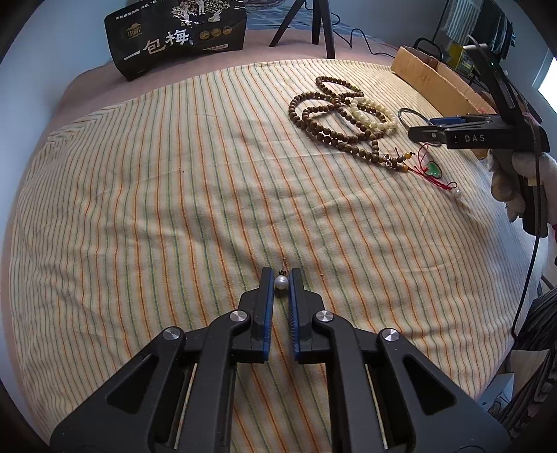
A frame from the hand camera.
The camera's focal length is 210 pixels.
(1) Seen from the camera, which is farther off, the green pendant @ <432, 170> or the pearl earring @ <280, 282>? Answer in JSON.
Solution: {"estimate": "green pendant"}
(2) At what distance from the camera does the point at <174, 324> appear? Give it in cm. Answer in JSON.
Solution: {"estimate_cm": 10.4}
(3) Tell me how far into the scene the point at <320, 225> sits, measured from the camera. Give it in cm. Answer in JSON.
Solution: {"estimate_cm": 14.0}
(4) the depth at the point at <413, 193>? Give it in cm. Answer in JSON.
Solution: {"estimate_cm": 16.2}
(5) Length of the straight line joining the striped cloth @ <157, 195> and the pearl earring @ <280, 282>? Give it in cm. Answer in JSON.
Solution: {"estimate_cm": 10.6}
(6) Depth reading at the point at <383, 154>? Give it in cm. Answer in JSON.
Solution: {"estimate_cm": 17.9}
